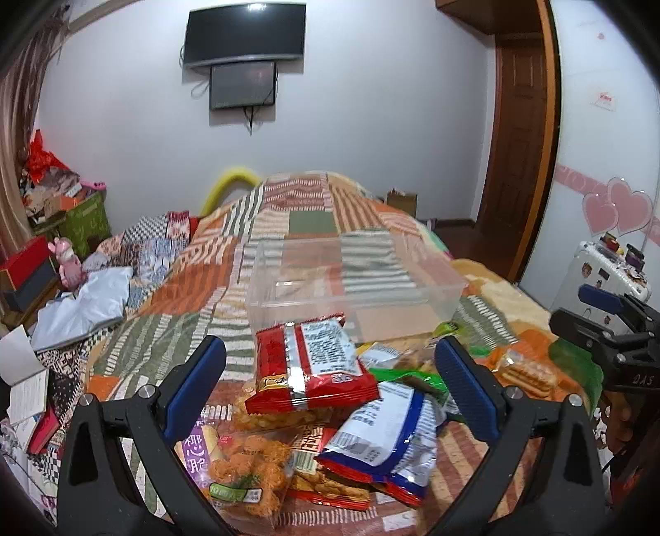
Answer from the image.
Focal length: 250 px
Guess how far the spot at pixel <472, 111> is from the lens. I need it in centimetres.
The camera is 166.9 cm from the spot at pixel <472, 111>.
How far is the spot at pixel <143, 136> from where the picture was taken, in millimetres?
The spot at pixel <143, 136> sits about 1117 mm away.
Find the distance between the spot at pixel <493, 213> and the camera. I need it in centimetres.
Depth: 195.4 cm.
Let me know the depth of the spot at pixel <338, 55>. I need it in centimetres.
Roughly 122.3 cm from the viewpoint.
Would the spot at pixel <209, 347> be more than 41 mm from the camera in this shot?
yep
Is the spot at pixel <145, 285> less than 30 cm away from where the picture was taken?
nope
